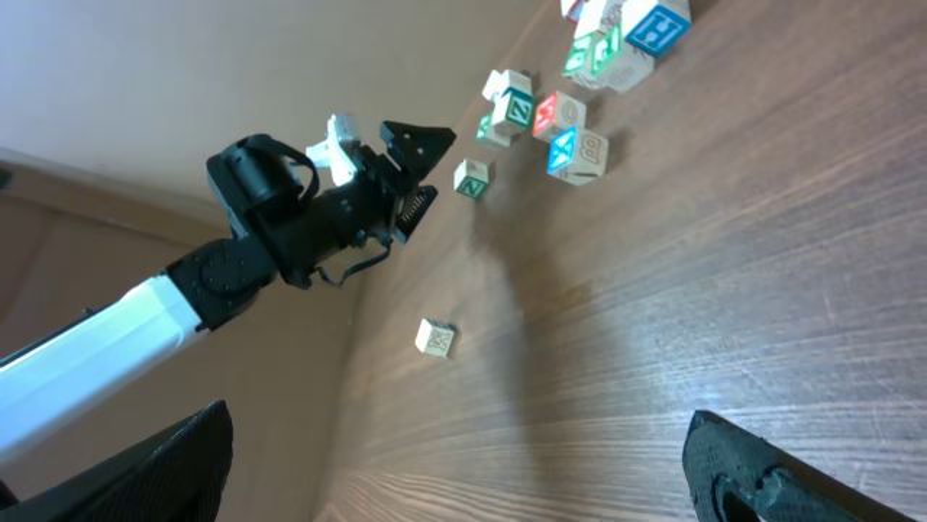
After mirroring the image left-to-right, which would appear higher, the blue-faced cube @ column 577, row 158 or the pale cube @ column 623, row 65?
A: the blue-faced cube
B: the pale cube
Answer: B
Were the photo printed and hung upside down on a wall, which of the blue-faced cube @ column 577, row 158 or the pale cube @ column 623, row 65 would be seen nearer the floor?
A: the blue-faced cube
B: the pale cube
Answer: B
